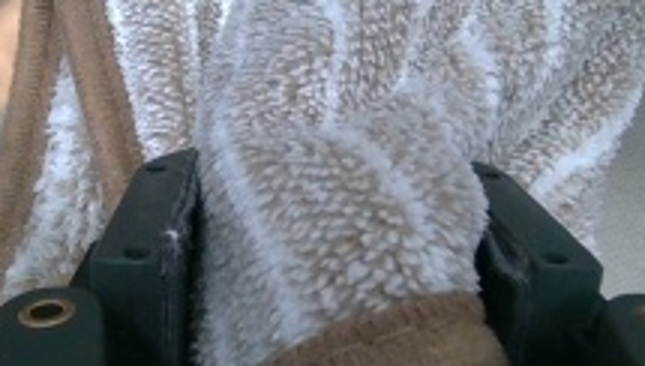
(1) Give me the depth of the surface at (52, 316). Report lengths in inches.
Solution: The estimated depth of the surface at (52, 316) from the camera is 2.7 in.
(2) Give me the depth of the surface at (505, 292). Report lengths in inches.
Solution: The estimated depth of the surface at (505, 292) from the camera is 3.1 in.
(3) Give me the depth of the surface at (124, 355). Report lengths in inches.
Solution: The estimated depth of the surface at (124, 355) from the camera is 2.9 in.
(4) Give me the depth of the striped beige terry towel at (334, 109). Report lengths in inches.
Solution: The estimated depth of the striped beige terry towel at (334, 109) from the camera is 3.7 in.
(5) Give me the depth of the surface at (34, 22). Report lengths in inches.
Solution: The estimated depth of the surface at (34, 22) from the camera is 4.7 in.
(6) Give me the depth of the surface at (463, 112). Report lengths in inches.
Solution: The estimated depth of the surface at (463, 112) from the camera is 4.0 in.
